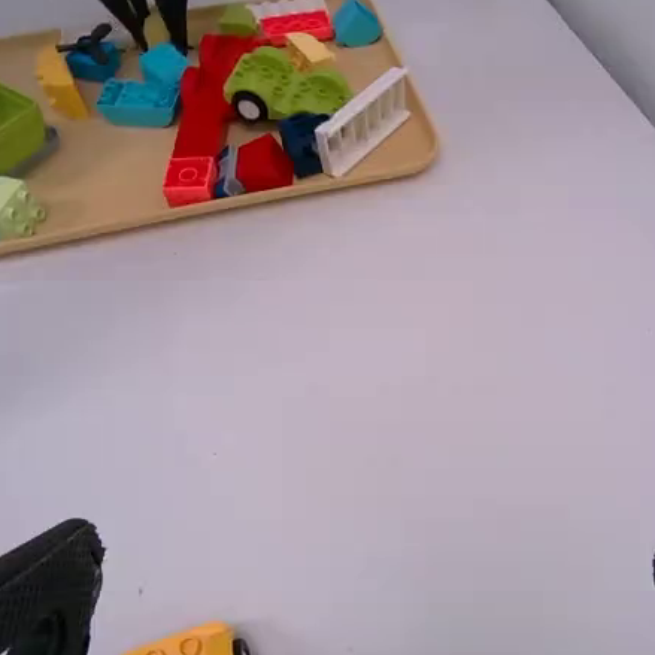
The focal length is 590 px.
The tan tray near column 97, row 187 within 990 millimeters of the fingers' ends?
Options: No | Yes
Yes
